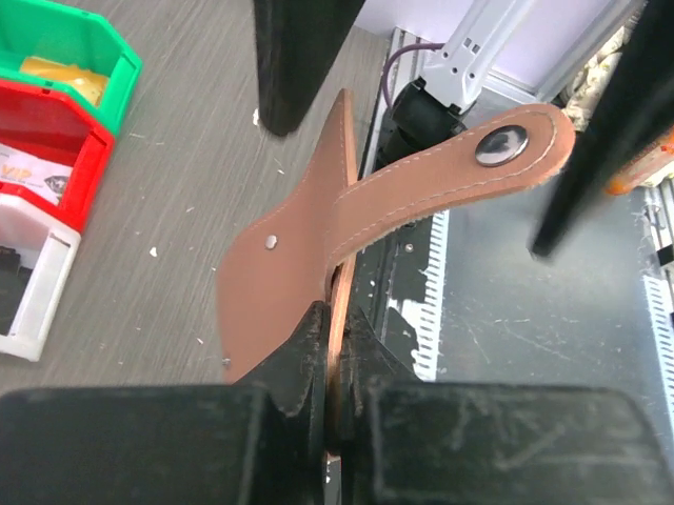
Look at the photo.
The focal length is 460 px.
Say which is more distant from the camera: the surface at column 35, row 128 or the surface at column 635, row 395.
The surface at column 635, row 395

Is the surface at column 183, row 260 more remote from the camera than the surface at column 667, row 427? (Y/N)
N

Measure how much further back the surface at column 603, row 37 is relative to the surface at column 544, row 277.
9.9 centimeters

